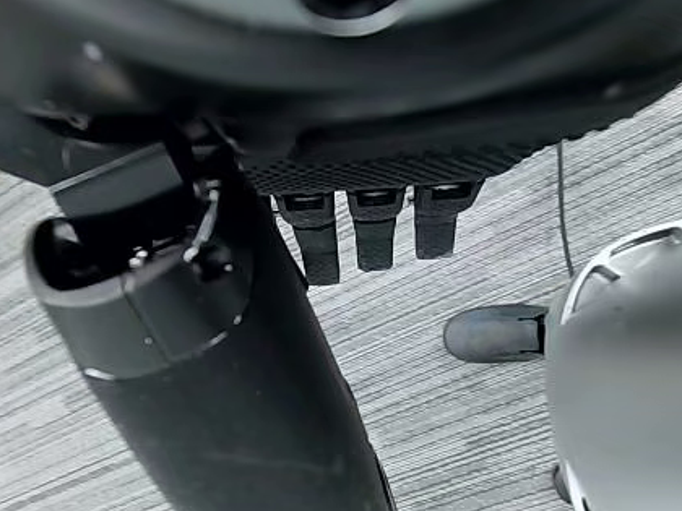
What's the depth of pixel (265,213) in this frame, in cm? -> 7 cm
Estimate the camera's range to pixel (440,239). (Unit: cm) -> 15 cm
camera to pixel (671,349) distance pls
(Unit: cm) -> 10 cm
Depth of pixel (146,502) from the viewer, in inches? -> 27 in
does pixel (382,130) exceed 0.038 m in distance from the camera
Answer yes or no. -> yes
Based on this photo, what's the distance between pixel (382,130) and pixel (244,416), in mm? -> 41 mm
